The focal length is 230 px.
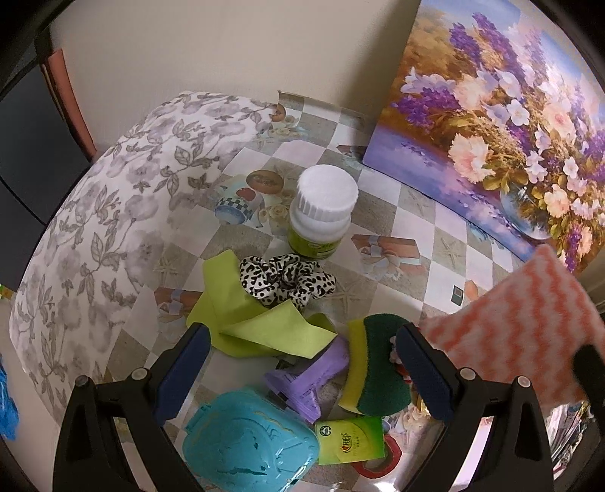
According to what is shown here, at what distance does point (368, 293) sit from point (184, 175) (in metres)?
0.299

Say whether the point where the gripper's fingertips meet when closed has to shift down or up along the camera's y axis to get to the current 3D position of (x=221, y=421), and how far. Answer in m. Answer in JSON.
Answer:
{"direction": "down", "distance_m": 0.068}

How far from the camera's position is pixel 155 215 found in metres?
0.265

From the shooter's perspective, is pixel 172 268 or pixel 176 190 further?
pixel 176 190

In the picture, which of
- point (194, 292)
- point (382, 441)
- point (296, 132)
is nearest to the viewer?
point (382, 441)

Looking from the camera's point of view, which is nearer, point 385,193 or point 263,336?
point 263,336

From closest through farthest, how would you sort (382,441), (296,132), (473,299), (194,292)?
(382,441), (194,292), (473,299), (296,132)

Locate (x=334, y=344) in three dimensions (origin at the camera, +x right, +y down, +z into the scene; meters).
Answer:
(0.030, 0.076, 0.198)

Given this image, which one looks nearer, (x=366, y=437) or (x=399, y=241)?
(x=366, y=437)

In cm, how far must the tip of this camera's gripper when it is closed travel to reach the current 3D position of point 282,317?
5.1

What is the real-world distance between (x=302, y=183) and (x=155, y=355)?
0.747ft

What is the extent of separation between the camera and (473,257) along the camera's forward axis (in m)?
0.288

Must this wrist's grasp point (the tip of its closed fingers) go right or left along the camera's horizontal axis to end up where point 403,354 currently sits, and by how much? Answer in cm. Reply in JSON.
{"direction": "right", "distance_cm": 5.0}

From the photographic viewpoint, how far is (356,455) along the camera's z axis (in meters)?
0.151

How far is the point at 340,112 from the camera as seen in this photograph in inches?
12.69

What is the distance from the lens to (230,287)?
0.234 metres

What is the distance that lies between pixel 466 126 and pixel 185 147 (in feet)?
1.427

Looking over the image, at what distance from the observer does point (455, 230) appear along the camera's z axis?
30.5 centimetres

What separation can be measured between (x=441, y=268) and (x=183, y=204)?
0.358 metres

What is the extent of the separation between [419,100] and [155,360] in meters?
0.454

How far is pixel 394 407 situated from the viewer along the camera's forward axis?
160 mm

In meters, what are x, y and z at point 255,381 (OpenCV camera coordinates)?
(-0.045, 0.119, 0.204)

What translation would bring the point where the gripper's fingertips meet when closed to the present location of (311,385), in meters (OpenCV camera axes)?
(0.008, 0.068, 0.040)

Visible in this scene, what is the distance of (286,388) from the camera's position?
175 millimetres

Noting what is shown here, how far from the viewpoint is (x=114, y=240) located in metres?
0.243

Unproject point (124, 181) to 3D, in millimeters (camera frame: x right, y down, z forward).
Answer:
(-289, -128, 283)

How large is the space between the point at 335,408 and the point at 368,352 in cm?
7.8
